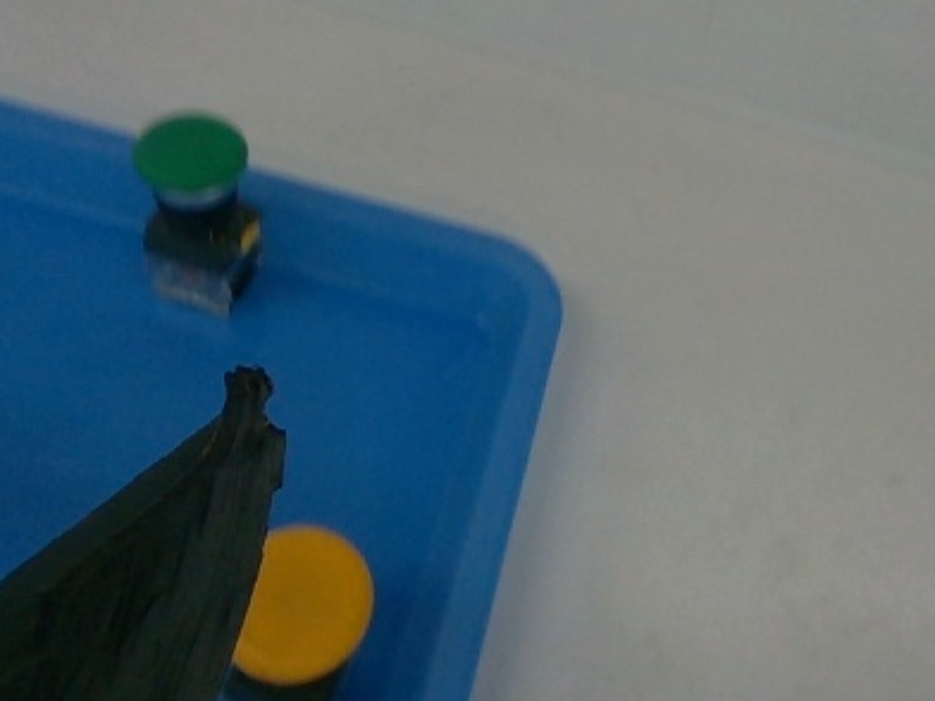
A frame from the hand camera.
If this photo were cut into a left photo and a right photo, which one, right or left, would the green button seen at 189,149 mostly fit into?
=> left
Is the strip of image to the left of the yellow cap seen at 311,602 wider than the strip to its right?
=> no
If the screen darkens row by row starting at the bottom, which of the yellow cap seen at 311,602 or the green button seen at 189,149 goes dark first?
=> the yellow cap
